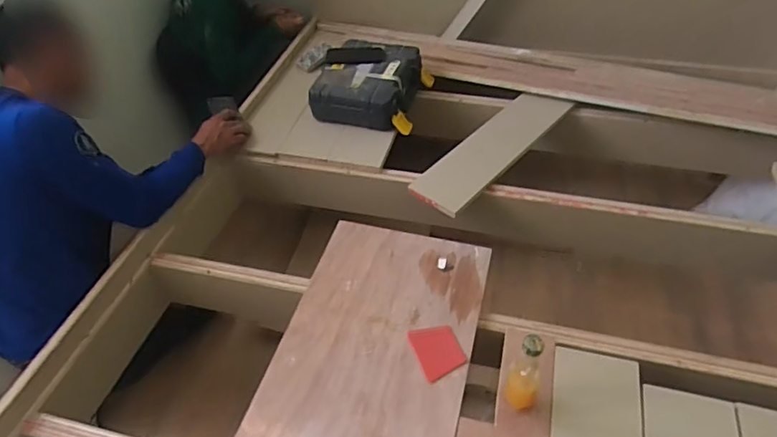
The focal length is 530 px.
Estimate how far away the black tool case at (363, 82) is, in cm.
157.9
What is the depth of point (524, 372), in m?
0.834
